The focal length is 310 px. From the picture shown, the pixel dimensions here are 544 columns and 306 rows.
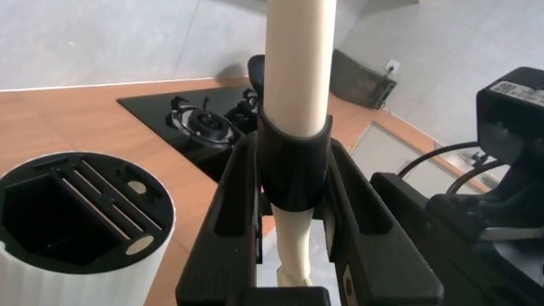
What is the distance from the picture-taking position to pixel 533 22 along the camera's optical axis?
4.749 feet

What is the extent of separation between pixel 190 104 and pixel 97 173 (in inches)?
24.05

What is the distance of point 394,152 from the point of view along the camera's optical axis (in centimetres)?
154.5

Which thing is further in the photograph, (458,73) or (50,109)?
(458,73)

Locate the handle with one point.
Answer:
(297, 51)

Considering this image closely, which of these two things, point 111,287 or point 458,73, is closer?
point 111,287

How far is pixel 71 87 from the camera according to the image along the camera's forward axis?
2.374 feet

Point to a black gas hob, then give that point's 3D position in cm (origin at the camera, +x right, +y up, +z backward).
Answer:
[202, 118], at (-18.6, 9.2, -79.8)

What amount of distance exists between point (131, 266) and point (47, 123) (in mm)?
522

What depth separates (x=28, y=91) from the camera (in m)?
0.643

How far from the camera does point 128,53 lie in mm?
774

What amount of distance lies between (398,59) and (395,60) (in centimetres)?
2.0

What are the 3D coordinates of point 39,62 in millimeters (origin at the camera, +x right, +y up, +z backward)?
(-501, 196, -637)

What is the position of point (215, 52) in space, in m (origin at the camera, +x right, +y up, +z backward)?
(-0.192, 0.335, -1.014)

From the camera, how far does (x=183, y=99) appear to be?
2.688 feet

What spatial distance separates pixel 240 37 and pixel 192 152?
53.6 cm

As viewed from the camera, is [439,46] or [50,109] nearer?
[50,109]

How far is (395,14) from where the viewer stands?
68.19 inches

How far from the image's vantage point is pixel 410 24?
1.705 m
